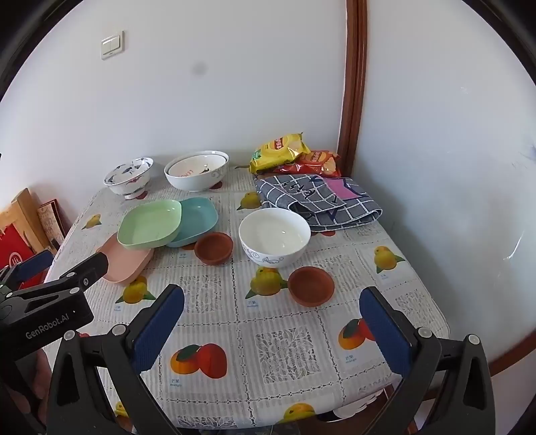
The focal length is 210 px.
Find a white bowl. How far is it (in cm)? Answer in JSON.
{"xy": [274, 236], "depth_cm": 39.5}
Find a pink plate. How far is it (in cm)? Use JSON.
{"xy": [125, 263], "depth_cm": 33.9}
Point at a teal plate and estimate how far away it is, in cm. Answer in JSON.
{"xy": [200, 215], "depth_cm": 46.4}
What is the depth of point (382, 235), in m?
0.43
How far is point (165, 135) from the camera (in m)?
0.57
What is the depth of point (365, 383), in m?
0.20
